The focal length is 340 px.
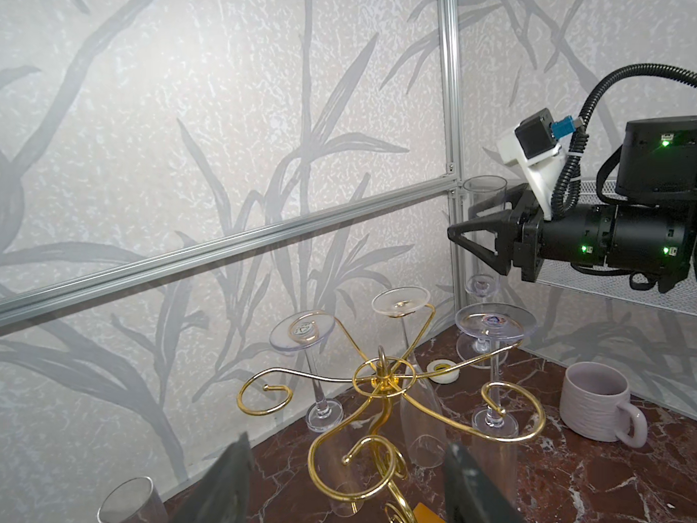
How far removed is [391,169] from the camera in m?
0.83

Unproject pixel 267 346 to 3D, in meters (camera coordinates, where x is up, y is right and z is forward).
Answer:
(-0.170, -0.172, 0.722)

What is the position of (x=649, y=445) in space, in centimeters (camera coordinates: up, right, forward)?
(-28.2, 49.3, 55.7)

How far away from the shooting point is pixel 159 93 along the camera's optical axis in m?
0.54

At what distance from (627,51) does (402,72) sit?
1.370 ft

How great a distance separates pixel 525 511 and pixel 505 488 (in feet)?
0.69

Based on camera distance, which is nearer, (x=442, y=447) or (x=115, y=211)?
(x=442, y=447)

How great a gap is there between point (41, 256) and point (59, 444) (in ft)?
0.93

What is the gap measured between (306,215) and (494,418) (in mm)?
507

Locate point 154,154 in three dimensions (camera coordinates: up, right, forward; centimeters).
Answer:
(16.2, -31.5, 55.4)

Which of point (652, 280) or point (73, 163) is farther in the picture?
point (73, 163)

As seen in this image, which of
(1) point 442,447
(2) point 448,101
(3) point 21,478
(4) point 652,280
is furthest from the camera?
(2) point 448,101

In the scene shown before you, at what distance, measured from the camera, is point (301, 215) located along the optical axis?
0.72 m

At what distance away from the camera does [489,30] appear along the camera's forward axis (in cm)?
77.5

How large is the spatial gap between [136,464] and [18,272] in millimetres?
361

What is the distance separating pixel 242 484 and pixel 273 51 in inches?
27.40

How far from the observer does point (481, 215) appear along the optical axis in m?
0.42

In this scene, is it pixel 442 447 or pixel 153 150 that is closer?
pixel 442 447

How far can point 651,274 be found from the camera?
316 millimetres

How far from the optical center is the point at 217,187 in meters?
0.62

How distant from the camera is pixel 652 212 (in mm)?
306

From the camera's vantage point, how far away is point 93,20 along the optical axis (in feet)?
1.59

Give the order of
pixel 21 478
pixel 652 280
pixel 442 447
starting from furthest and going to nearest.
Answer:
1. pixel 21 478
2. pixel 442 447
3. pixel 652 280
